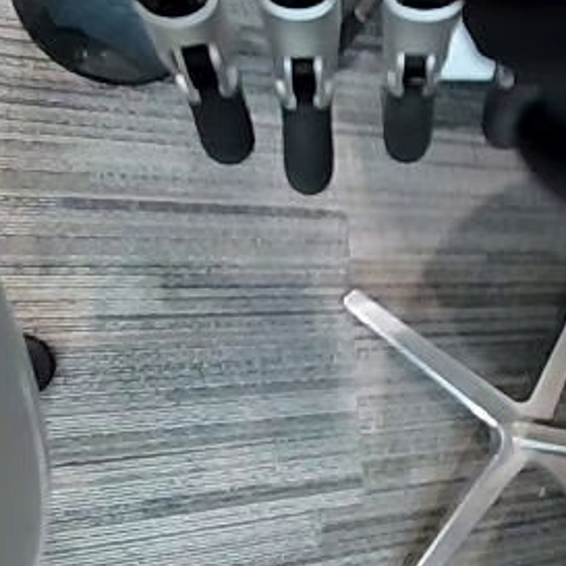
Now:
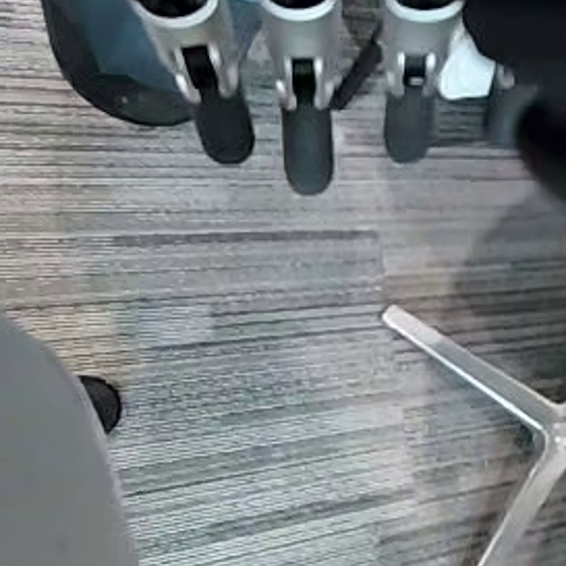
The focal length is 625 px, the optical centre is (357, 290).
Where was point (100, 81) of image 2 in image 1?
[55, 33]
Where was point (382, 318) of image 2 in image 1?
[343, 302]
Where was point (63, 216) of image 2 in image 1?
[10, 173]
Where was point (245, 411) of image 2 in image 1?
[191, 388]
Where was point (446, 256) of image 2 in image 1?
[417, 243]
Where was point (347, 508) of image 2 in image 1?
[291, 493]
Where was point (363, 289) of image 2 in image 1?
[326, 271]
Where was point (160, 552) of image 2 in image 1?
[90, 525]
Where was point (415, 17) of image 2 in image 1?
on the gripper
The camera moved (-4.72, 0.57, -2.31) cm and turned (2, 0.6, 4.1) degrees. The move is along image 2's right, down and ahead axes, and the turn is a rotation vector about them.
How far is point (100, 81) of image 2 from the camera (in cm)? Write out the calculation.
Match in image 1: (55, 33)
Lens distortion: small
Corrected for the turn = (55, 33) rotated by (-2, -0.6, -4.1) degrees = (34, 79)
Shift in x = 34 - 100 = -66 px
Pixels from centre = 34 - 357 = -323 px
Depth = (focal length * move right - pixels from centre * move ahead) / shift = (625 * (-4.72) - (-323) * (-2.31)) / (-66) = (-2950 - 746.13) / (-66) = -3696.13 / (-66) = 56.0 cm
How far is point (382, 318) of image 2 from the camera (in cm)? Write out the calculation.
Match in image 1: (343, 302)
Lens distortion: small
Corrected for the turn = (343, 302) rotated by (-2, -0.6, -4.1) degrees = (338, 325)
Shift in x = 338 - 382 = -44 px
Pixels from centre = 338 - 357 = -19 px
Depth = (focal length * move right - pixels from centre * move ahead) / shift = (625 * (-4.72) - (-19) * (-2.31)) / (-44) = (-2950 - 43.89) / (-44) = -2993.89 / (-44) = 68.0 cm
